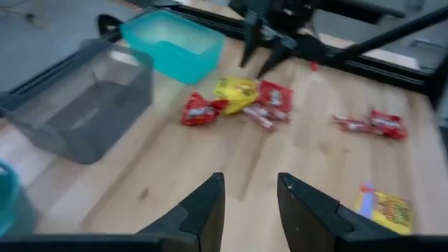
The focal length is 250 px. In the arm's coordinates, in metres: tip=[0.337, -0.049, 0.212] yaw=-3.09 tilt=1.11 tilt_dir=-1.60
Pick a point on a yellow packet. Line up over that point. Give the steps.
Yellow packet: pixel (391, 208)
Going straight down, the gripper lands: below the picture
Gap right in the picture ~ 0.244 m
Gap up in the picture ~ 0.101 m
Picture right, in the arm's axes = (cos(yaw), sin(yaw)) = (cos(-3.09), sin(-3.09)) = (-0.999, -0.052)
Picture up, in the arm's axes = (-sin(yaw), cos(yaw)) = (0.052, -0.999)
Move = gap right * picture right + gap up * picture up = 0.244 * (-0.999, -0.052) + 0.101 * (0.052, -0.999) = (-0.239, -0.114) m
Target = tip + move = (0.337, -0.049) + (-0.239, -0.114) = (0.098, -0.163) m
Length of the move = sqrt((-0.239)**2 + (-0.114)**2) = 0.265 m
Lined up already (within 0.02 m)? 0.265 >= 0.02, so no
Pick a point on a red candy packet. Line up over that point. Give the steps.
Red candy packet: pixel (201, 111)
Going straight down, the gripper lands: below the picture
Gap right in the picture ~ -0.029 m
Gap up in the picture ~ 0.263 m
Picture right, in the arm's axes = (cos(yaw), sin(yaw)) = (cos(-3.09), sin(-3.09)) = (-0.999, -0.052)
Picture up, in the arm's axes = (-sin(yaw), cos(yaw)) = (0.052, -0.999)
Move = gap right * picture right + gap up * picture up = -0.029 * (-0.999, -0.052) + 0.263 * (0.052, -0.999) = (0.043, -0.261) m
Target = tip + move = (0.337, -0.049) + (0.043, -0.261) = (0.380, -0.310) m
Length of the move = sqrt(0.043**2 + (-0.261)**2) = 0.265 m
Lined up already (within 0.02 m)? 0.265 >= 0.02, so no
